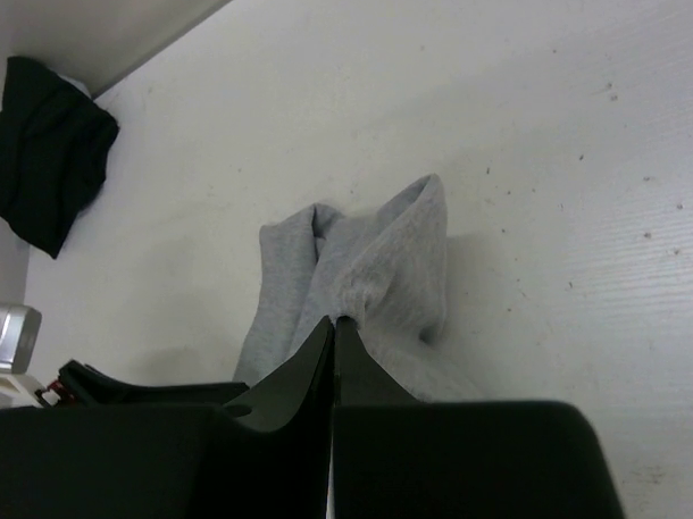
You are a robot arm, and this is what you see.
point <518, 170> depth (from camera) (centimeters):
26.6
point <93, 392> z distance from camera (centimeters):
28.4
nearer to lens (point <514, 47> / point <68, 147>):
point <514, 47>
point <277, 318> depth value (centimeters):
35.2
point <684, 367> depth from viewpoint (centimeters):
20.4
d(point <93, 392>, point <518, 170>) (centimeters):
29.9
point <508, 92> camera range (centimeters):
27.8
